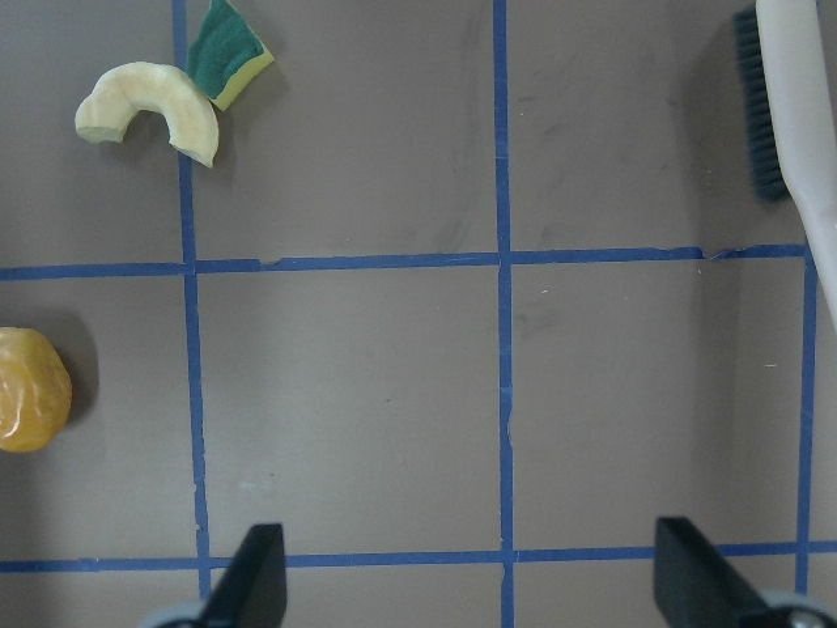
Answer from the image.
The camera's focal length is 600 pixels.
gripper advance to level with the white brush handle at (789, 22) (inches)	11
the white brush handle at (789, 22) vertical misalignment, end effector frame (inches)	up by 9
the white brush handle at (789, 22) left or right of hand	right
